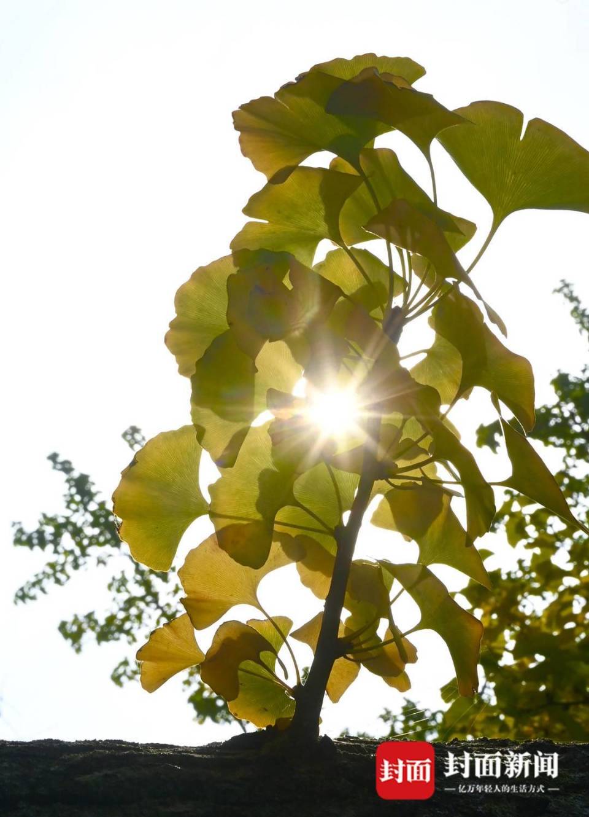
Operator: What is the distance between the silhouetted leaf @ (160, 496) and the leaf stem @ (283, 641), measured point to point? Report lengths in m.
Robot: 0.075 metres.
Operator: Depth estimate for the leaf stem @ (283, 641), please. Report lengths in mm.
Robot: 428 millimetres.
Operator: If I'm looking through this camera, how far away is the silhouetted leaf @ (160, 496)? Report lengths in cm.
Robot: 43.3 centimetres.
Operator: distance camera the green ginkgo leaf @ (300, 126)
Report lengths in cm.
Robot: 41.3 centimetres.
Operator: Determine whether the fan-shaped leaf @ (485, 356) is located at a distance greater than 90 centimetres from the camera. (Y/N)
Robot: N.
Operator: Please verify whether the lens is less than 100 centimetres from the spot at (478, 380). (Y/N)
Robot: Y.
